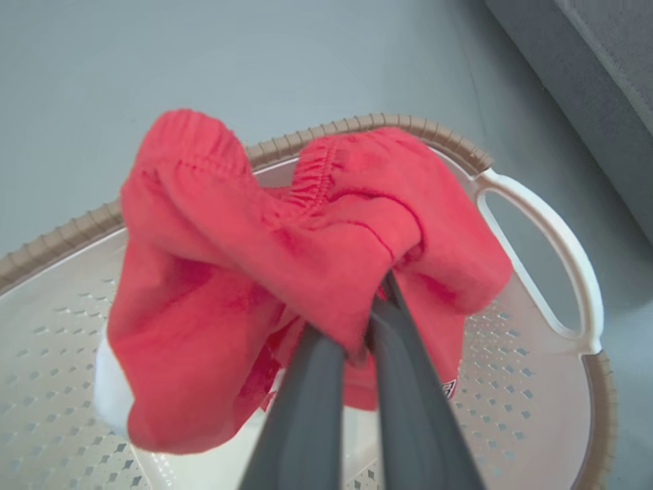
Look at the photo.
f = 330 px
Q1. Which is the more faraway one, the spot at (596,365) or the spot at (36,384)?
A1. the spot at (36,384)

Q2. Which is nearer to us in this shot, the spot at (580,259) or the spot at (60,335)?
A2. the spot at (580,259)

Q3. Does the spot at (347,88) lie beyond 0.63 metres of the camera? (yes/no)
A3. no

